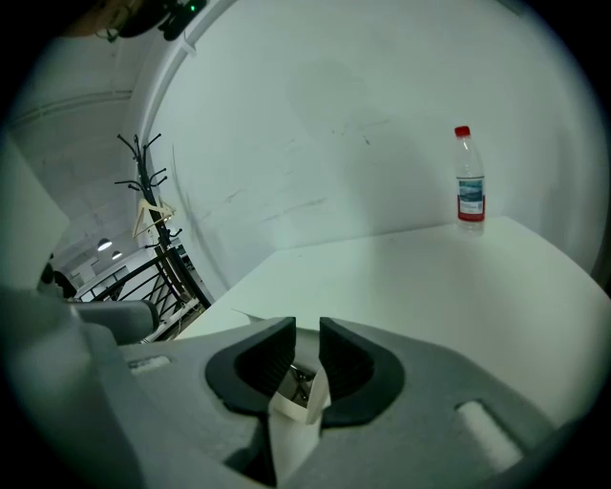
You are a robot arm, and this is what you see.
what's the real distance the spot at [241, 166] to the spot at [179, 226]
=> about 104.3cm
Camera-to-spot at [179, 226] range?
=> about 106.3cm
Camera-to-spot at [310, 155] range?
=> about 39.8cm
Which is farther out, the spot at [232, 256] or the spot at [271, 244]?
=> the spot at [232, 256]
